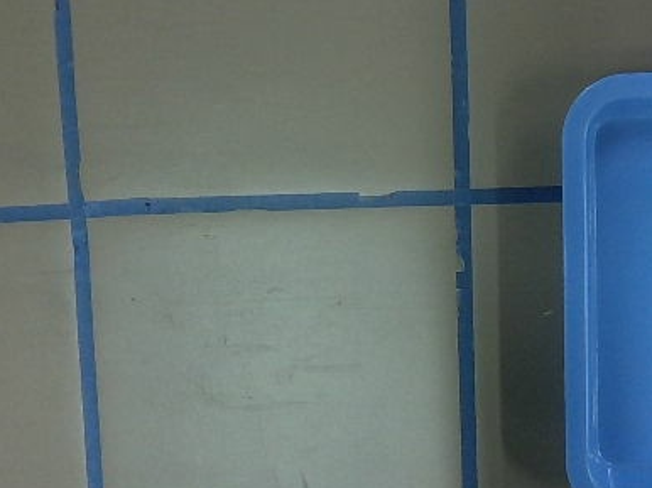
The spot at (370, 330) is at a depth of 494 millimetres.
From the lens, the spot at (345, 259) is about 491 millimetres away.
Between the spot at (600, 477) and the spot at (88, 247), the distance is 347 millimetres.
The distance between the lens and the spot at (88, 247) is 511 millimetres.
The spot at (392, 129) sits 479 millimetres from the camera.
